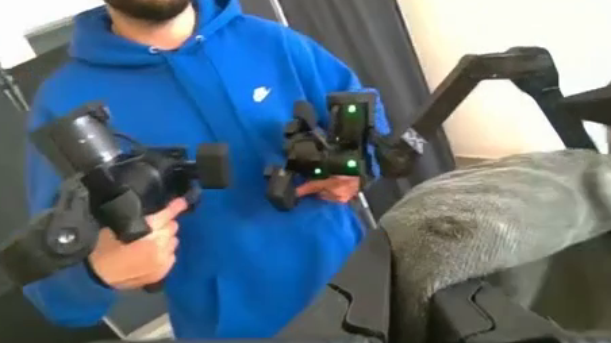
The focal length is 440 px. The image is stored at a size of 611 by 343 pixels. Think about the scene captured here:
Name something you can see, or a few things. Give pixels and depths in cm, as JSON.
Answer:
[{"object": "blue hoodie", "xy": [207, 130], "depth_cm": 74.0}]

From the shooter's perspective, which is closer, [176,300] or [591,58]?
[176,300]

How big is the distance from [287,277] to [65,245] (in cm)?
40.6

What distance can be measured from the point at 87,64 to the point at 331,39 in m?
1.55

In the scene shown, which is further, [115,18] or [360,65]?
[360,65]

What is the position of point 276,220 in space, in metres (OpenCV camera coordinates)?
(-0.047, 0.085, 0.762)

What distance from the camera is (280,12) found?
207.5 centimetres

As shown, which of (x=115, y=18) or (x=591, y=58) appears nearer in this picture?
(x=115, y=18)

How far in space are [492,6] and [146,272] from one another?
2073 millimetres

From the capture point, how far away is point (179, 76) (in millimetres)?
740

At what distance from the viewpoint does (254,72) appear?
77.0cm

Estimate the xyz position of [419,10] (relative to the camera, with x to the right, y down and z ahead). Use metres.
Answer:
(0.596, -0.840, 2.213)

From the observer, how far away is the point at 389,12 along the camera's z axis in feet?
6.84

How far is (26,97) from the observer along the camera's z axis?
6.128ft

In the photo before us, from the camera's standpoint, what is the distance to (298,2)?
207.3 centimetres

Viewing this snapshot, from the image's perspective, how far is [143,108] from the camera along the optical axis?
72.9 cm

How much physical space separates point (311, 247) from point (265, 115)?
0.24 metres

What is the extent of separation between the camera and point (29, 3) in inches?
81.56
